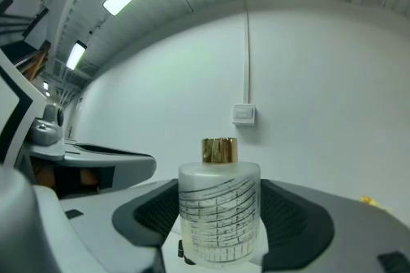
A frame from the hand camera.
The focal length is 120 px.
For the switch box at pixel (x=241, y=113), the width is 8.8 centimeters.
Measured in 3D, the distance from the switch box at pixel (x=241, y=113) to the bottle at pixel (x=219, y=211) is 44.3 centimeters.
